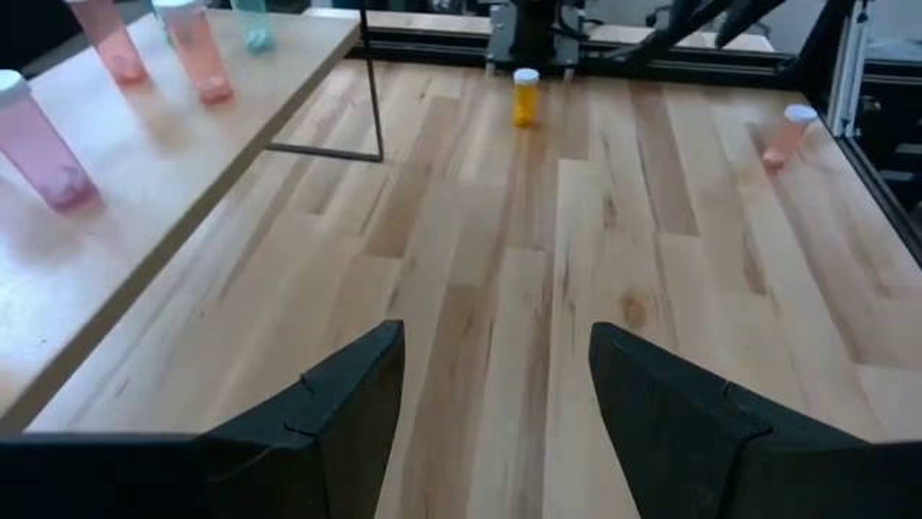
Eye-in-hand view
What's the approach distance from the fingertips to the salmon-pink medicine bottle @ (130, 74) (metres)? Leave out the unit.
0.253
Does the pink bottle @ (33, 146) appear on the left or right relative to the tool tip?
left
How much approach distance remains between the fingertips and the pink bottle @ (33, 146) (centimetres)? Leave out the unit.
12.6
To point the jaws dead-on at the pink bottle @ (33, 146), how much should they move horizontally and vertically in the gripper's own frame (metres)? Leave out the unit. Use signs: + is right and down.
(-0.213, -0.033)
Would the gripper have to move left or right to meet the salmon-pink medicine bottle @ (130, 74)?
left
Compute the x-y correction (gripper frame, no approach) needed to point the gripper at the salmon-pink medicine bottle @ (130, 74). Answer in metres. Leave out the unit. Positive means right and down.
(-0.246, -0.070)
